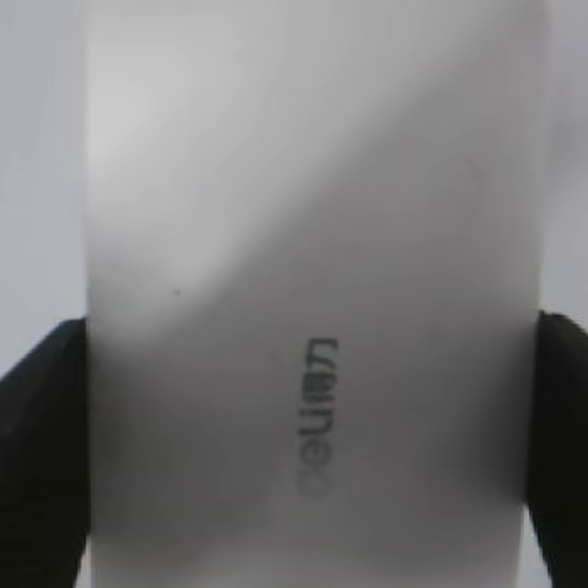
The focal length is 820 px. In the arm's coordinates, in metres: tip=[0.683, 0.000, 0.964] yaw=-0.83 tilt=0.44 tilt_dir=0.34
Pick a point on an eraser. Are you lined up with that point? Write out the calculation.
Eraser: pixel (310, 331)
Spot straight below the gripper: (310, 373)
Error right in the picture: about -0.003 m
Error up in the picture: about 0.010 m
Picture right, in the arm's axes = (cos(yaw), sin(yaw)) = (cos(-0.83), sin(-0.83)) = (0.675, -0.738)
Picture up, in the arm's axes = (-sin(yaw), cos(yaw)) = (0.738, 0.675)
Move = error right * picture right + error up * picture up = -0.003 * (0.675, -0.738) + 0.010 * (0.738, 0.675) = (0.005, 0.009) m
Goal = tip + move = (0.683, 0.000) + (0.005, 0.009) = (0.688, 0.009) m
Length of the move = sqrt(0.005^2 + 0.009^2) = 0.010 m
Lined up (within 0.02 m)? 0.010 < 0.02, so yes
